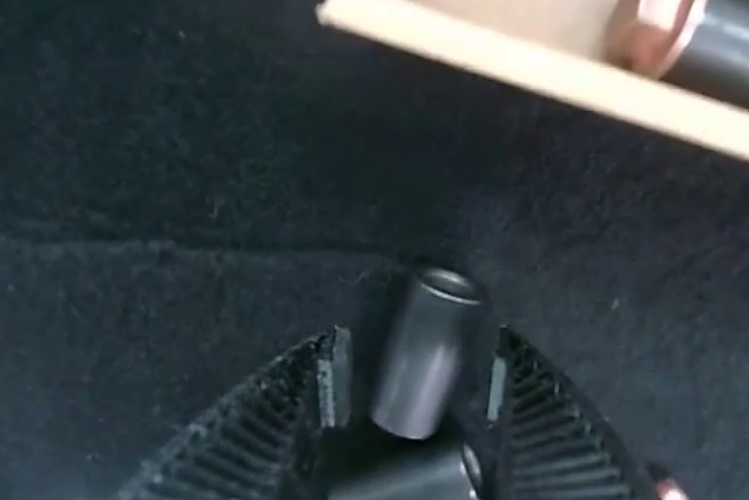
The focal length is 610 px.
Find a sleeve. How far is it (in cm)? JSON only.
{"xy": [425, 330], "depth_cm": 13.2}
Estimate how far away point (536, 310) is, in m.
0.147
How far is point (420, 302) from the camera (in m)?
0.132
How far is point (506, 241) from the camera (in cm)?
14.3
